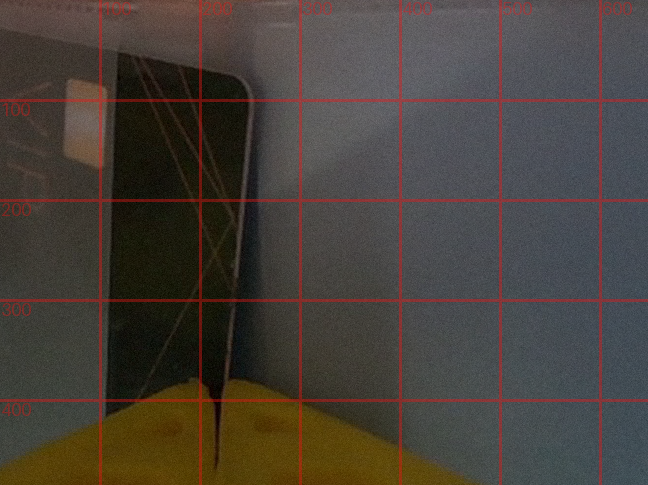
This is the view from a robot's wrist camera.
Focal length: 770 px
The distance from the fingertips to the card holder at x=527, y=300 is 0.039 meters.
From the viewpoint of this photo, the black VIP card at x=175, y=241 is 0.103 meters away.
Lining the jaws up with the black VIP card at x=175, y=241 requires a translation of 0.007 meters to the left and 0.015 meters up.
